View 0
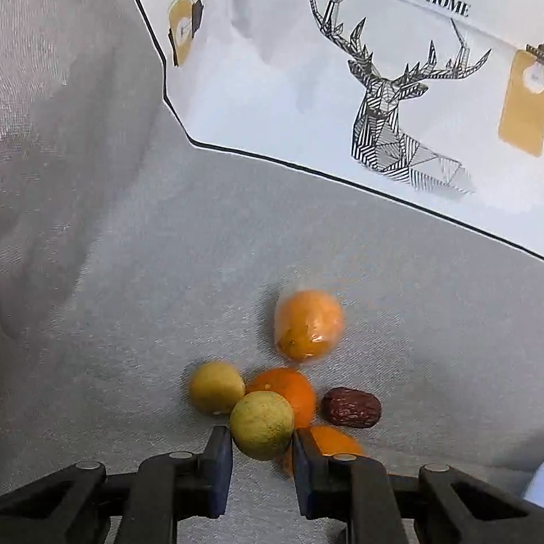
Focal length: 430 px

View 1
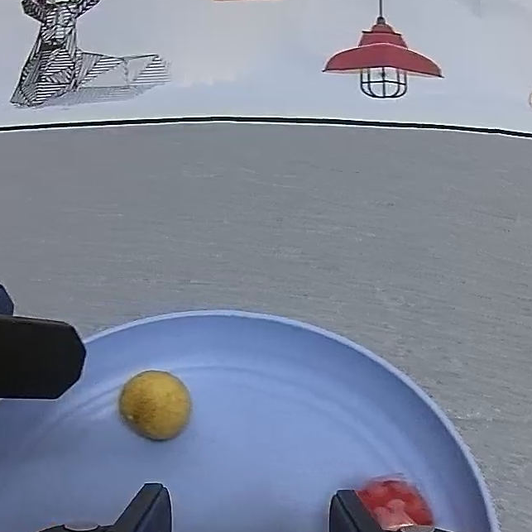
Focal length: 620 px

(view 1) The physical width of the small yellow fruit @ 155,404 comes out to 0.028 m.
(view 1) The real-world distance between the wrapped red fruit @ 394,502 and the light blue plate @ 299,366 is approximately 0.072 m.
